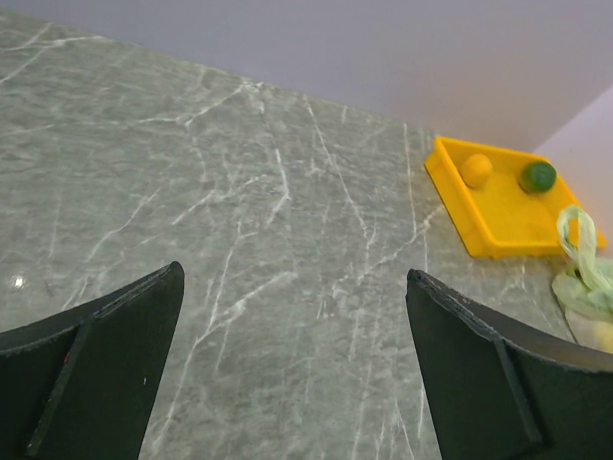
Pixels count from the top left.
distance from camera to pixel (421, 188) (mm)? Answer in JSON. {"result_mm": 735}
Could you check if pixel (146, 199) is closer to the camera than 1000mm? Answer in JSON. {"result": true}
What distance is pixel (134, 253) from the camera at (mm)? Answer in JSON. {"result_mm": 438}
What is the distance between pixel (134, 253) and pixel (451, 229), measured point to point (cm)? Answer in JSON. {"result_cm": 52.9}
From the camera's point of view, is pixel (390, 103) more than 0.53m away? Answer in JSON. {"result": true}
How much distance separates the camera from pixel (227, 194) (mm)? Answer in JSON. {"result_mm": 537}
